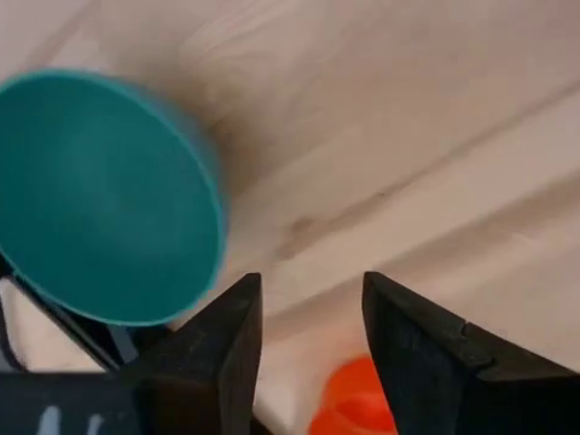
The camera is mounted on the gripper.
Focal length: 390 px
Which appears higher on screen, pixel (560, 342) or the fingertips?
The fingertips.

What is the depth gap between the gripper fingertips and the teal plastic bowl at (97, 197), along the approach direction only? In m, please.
About 0.16 m.

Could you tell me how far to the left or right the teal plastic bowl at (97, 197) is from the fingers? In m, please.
Left by 0.14 m.

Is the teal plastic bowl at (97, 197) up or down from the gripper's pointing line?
Down.

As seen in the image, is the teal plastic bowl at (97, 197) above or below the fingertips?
Above.

